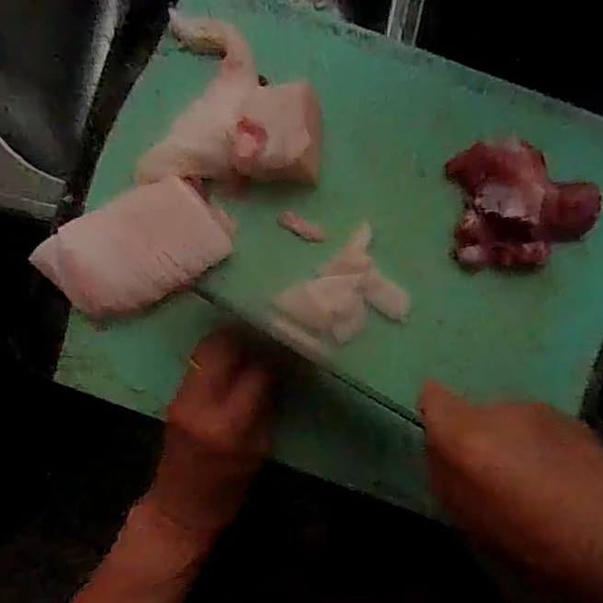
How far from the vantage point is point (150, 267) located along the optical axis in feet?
1.137

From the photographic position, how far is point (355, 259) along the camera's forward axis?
14.33 inches

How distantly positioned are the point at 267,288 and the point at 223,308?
33 millimetres

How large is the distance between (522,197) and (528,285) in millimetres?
69

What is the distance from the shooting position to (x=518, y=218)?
0.341 m

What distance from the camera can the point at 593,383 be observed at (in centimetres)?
37.5

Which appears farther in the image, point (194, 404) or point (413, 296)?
point (413, 296)

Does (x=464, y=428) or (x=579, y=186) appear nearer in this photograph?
(x=464, y=428)

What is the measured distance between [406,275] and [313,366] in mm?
91

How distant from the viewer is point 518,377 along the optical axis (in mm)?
377

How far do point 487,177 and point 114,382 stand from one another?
283 millimetres

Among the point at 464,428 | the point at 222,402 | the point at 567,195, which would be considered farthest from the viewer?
the point at 567,195

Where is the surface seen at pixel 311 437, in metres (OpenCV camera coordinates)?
(0.007, 0.096, 0.373)

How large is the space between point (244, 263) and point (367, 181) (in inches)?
4.01

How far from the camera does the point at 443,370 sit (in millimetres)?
376

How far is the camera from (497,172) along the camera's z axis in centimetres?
34.2

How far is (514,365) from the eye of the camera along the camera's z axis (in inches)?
14.86

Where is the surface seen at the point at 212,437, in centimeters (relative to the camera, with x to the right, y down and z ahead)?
(-5.2, 7.9, 30.7)

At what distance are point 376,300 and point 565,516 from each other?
17.6cm

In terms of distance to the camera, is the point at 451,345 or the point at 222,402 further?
the point at 451,345

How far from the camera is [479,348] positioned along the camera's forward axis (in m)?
0.378

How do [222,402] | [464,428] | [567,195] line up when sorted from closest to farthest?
1. [464,428]
2. [222,402]
3. [567,195]

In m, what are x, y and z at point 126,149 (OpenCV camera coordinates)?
(-0.119, -0.103, 0.357)
